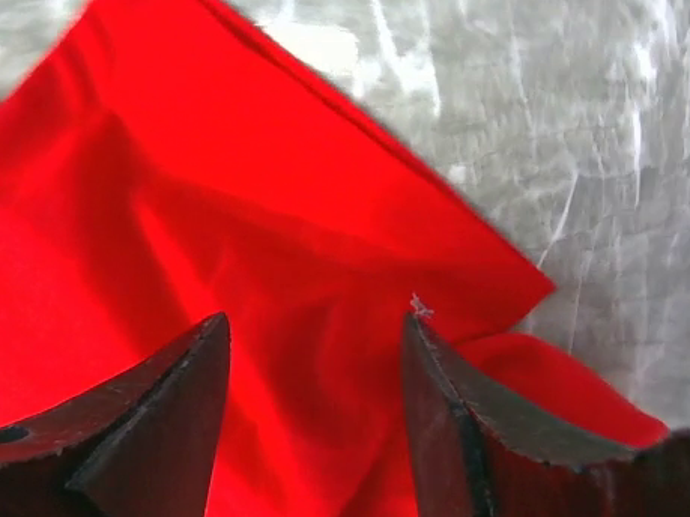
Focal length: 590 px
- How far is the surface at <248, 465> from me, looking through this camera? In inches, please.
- around 8.6 inches
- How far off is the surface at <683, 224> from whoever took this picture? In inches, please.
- around 6.2 inches
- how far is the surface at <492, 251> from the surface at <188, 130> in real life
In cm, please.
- around 9.9 centimeters
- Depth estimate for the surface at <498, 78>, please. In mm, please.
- around 160 millimeters
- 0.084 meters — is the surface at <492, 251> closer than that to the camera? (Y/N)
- N
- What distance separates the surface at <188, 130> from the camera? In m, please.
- around 0.182 meters
